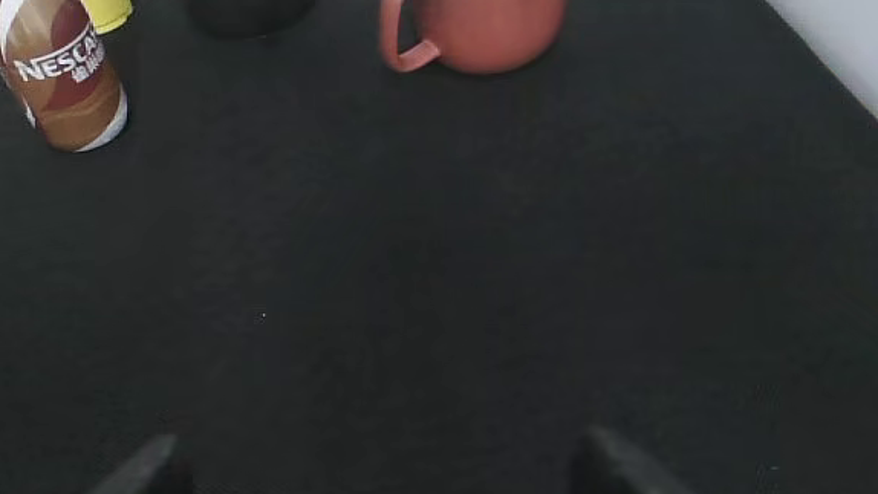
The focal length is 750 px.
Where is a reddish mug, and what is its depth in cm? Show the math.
Pixel: (474, 23)
Endpoints: (380, 34), (556, 34)
Size in the image = 556 - 380 = 176 px
True size ~ 7.8 cm
Depth = focal length * true size / size in the image = 750 * 7.8 / 176 = 33.2 cm
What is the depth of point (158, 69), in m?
0.393
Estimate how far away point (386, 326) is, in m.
0.267
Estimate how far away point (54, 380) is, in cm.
27.0
